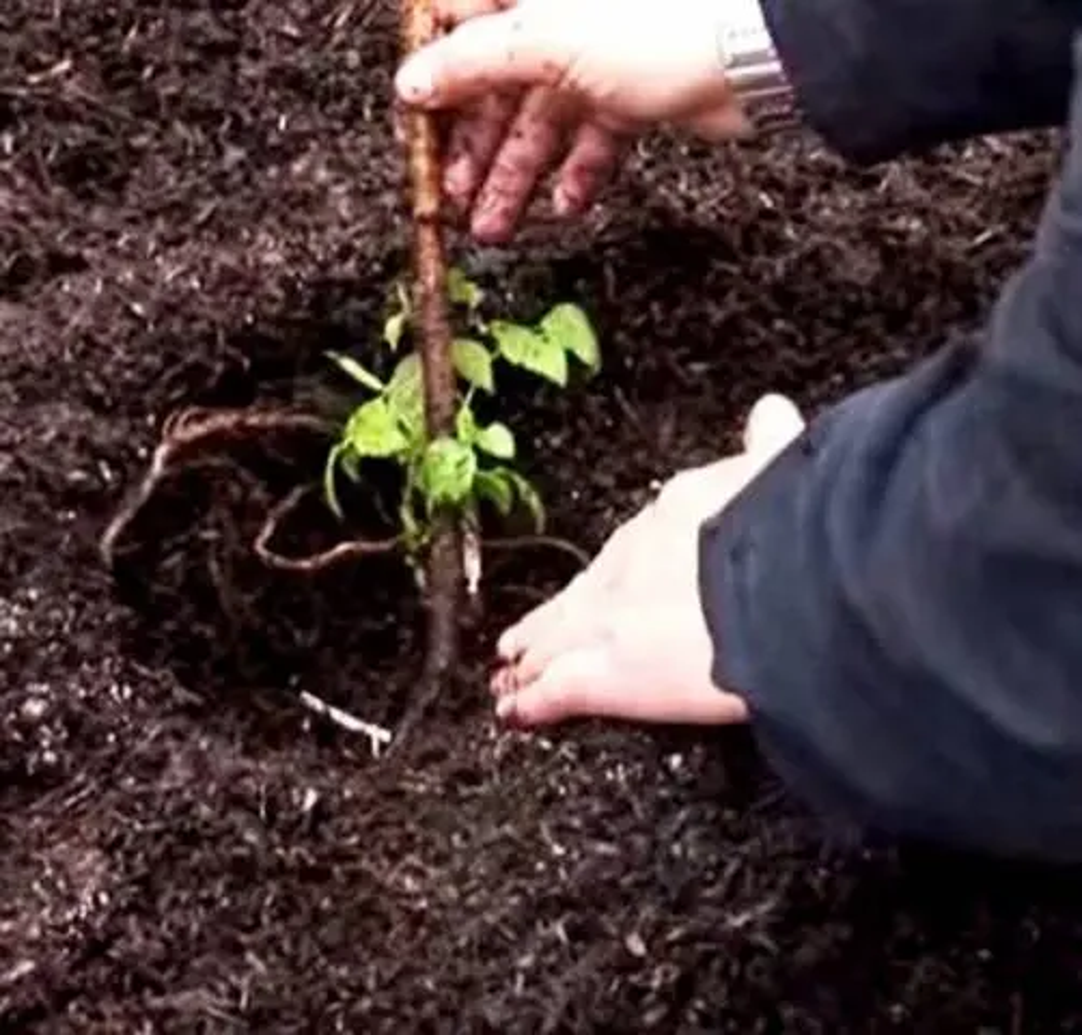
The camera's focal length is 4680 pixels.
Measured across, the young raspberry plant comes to 0.4 ft.
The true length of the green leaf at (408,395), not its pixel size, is 0.1 ft.
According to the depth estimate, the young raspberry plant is 5.9 ft from the camera.
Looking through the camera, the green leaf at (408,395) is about 6.0 ft away.
